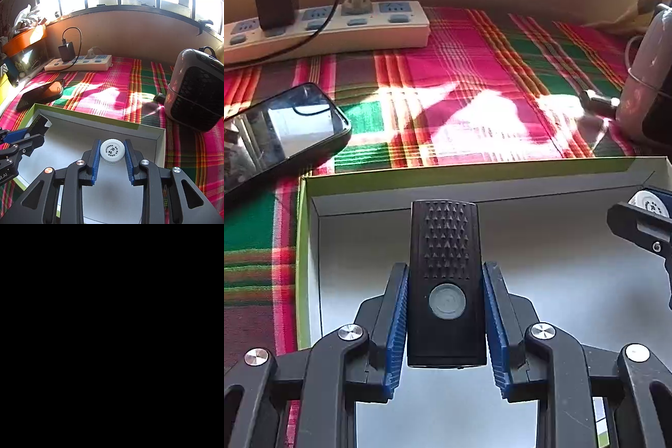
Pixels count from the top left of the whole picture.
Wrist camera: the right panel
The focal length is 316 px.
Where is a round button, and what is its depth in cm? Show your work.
Pixel: (446, 302)
Endpoints: (428, 301), (465, 301)
Apparent size = 465 - 428 = 37 px
Physical size ≈ 1.3 cm
Depth = focal length * physical size / apparent size = 316 * 1.3 / 37 = 11.1 cm
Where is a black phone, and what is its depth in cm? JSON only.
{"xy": [245, 156], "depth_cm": 17.3}
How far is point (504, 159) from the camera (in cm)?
21.2
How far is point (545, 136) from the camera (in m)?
0.234
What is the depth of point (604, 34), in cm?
42.1
